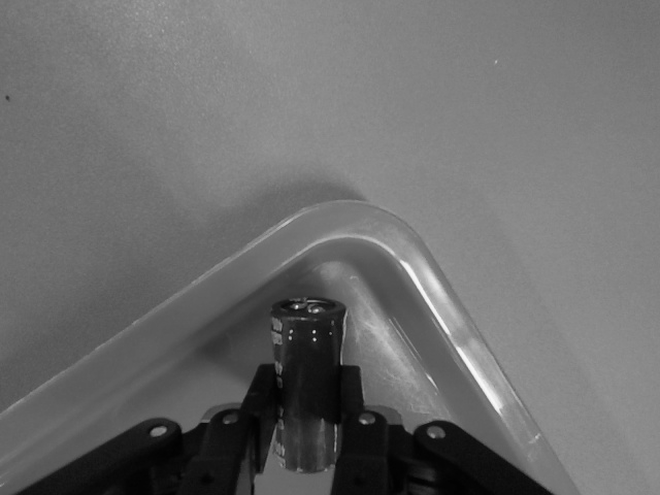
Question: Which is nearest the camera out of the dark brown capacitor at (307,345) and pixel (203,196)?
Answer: the dark brown capacitor at (307,345)

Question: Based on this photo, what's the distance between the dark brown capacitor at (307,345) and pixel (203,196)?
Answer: 7 centimetres

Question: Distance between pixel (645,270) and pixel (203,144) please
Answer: 21 centimetres

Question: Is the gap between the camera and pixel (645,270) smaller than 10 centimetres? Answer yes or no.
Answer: no

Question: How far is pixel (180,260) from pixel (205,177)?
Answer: 3 centimetres

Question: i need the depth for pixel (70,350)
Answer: 16 centimetres

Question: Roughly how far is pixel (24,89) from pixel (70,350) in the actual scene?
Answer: 10 centimetres

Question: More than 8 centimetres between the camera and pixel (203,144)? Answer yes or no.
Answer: yes

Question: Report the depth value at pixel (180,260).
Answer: 16 centimetres

